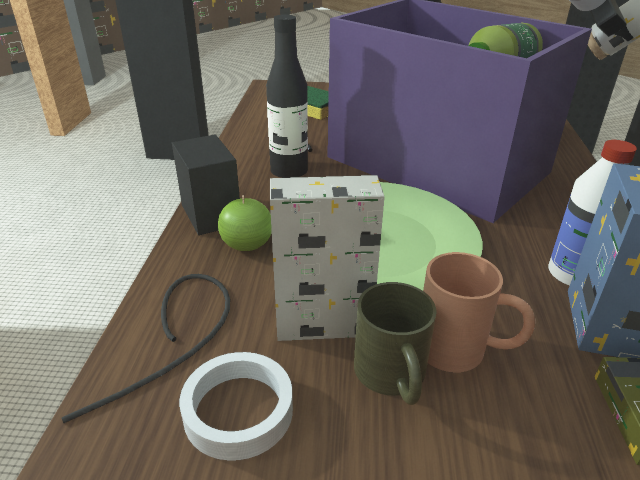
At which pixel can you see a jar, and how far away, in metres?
(616, 41), 1.028 metres

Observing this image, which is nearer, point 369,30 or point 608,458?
point 608,458

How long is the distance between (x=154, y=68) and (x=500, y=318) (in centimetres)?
201.0

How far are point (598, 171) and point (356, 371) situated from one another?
1.081ft

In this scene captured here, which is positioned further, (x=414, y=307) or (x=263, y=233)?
(x=263, y=233)

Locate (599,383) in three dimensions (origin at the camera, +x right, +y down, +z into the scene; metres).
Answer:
(0.263, 0.135, 0.507)

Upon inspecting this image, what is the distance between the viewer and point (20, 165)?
2.398 m

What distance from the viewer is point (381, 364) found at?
0.478 metres

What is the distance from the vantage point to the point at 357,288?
1.706ft

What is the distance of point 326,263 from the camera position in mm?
500

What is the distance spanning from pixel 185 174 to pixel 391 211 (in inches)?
11.14

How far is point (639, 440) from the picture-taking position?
43.9 cm

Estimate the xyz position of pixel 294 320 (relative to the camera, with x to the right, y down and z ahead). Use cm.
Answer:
(-2.5, 8.0, 53.8)

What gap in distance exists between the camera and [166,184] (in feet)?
7.438

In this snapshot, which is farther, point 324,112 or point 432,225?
point 324,112

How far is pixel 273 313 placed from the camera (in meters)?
0.588

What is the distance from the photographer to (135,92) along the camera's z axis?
228.0 centimetres

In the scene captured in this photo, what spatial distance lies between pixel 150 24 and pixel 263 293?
1850 millimetres
